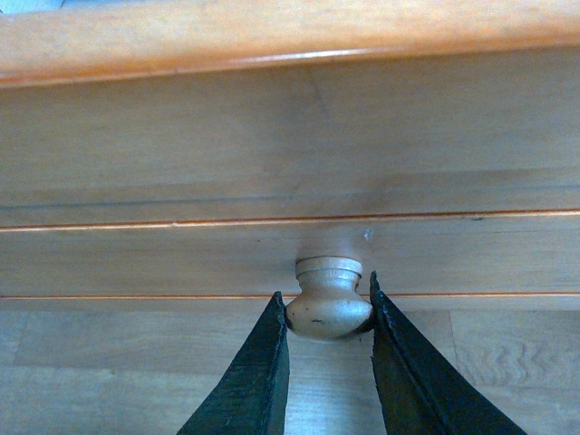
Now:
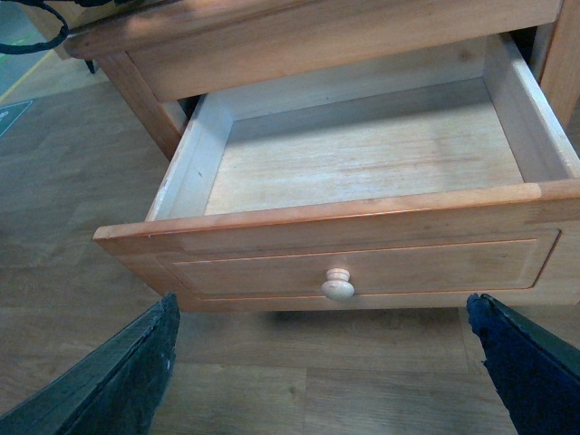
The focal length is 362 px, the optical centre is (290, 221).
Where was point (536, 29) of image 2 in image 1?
out of view
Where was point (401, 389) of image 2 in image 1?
[369, 406]
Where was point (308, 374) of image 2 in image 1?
hidden
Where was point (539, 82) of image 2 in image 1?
out of view
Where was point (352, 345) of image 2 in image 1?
[301, 342]
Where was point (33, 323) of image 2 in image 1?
out of view
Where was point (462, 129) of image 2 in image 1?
out of view
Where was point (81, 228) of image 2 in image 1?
out of view
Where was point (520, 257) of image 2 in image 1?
out of view
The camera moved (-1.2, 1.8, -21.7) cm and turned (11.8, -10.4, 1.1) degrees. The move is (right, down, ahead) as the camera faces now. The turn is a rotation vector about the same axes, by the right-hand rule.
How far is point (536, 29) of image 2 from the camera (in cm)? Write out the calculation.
Same point in image 1: out of view, so can't triangulate
Depth ≈ 31.6 cm
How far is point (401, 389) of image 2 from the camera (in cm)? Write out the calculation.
Same point in image 1: (369, 406)
Lens distortion: small
Corrected for the turn = (369, 406) rotated by (-11.8, 10.4, -1.1) degrees = (465, 528)
Disparity in y = 528 - 389 = 139 px
Pixels from centre = 528 - 221 = 307 px
Depth = (focal length × move down - pixels from centre × move ahead) / disparity = (362 × 1.8 - 307 × (-21.7)) / 139 = (651.6 - (-6661.9)) / 139 = 7313.5 / 139 = 52.6 cm
